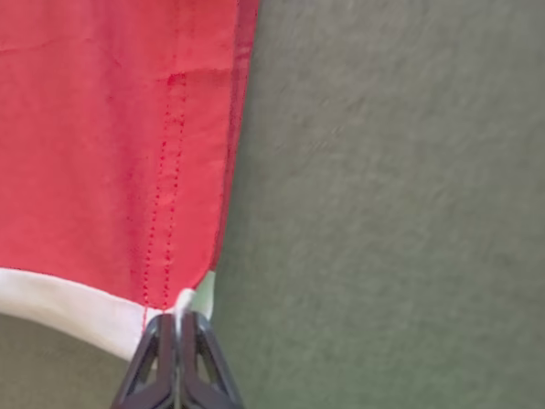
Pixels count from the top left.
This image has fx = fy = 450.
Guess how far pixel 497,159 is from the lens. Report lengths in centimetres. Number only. 13.8
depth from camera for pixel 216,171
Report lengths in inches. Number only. 5.4
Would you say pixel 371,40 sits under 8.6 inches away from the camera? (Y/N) Y
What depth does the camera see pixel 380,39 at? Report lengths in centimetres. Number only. 14.4
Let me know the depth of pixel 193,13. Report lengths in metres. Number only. 0.148
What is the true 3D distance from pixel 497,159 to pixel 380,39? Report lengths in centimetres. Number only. 4.6
